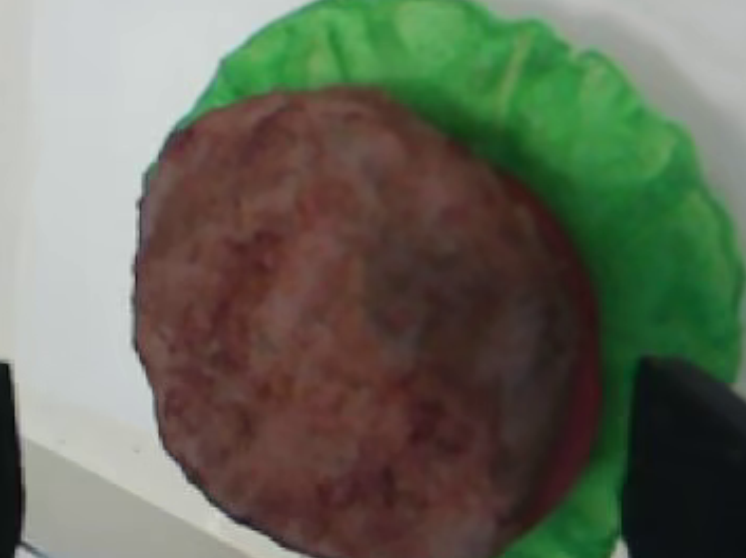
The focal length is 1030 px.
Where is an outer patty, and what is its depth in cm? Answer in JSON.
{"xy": [358, 322], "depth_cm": 16.3}
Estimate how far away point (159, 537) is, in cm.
26.8
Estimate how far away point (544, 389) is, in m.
0.162
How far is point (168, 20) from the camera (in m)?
0.238
